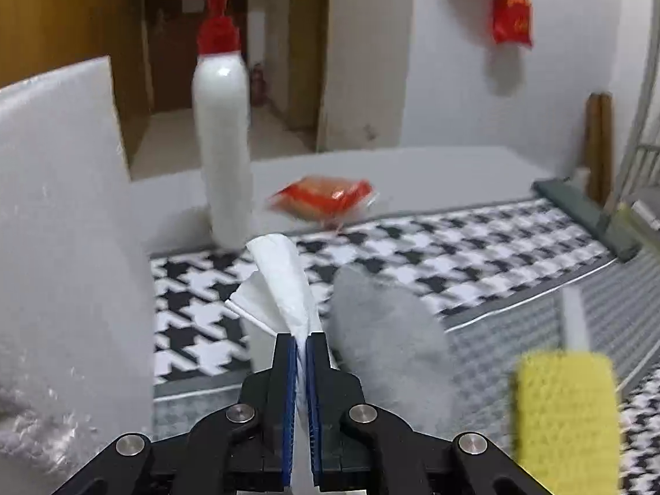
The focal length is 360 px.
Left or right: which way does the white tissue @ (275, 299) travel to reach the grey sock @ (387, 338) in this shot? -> right
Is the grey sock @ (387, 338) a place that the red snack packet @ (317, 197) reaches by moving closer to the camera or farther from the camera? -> closer
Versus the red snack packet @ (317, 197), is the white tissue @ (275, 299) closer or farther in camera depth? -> closer
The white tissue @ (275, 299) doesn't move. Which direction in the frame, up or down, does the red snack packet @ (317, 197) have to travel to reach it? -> down
